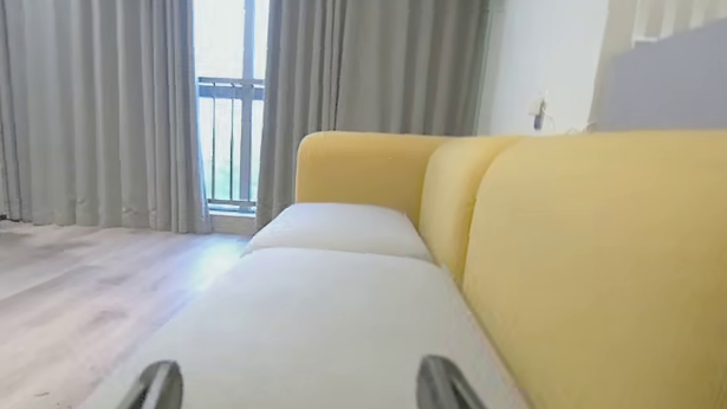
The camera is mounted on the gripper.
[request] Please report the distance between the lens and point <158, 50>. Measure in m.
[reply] Roughly 3.591 m
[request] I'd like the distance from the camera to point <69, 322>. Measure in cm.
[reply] Roughly 183.5 cm
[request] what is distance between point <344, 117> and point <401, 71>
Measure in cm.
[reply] Roughly 40.3 cm
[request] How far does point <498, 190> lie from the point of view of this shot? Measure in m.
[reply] Roughly 1.297 m
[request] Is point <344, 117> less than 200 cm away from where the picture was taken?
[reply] No
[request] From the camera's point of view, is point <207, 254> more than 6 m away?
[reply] No
